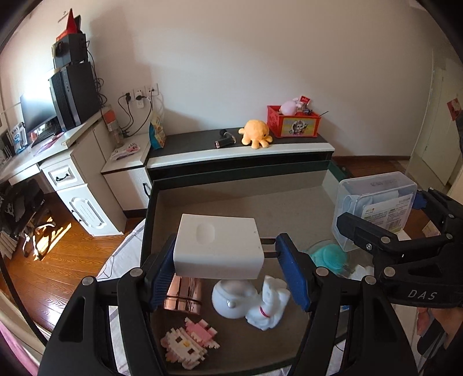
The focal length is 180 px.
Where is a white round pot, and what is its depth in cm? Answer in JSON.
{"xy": [231, 298], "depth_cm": 13.0}
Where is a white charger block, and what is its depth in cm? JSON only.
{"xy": [218, 249], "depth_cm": 9.1}
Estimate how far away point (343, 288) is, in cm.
6.1
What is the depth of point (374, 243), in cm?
8.1
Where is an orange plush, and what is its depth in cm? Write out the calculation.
Pixel: (256, 134)
Edges: (250, 119), (259, 148)
Size in pixels = sqrt((259 - 250)^2 + (148 - 119)^2) = 30 px
Actual size: about 17.6 cm
Distance from the camera = focal length * actual size / size in pixels = 180 * 17.6 / 30 = 105.6 cm
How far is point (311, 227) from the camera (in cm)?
23.0
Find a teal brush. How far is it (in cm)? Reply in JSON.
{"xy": [327, 257], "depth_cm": 16.3}
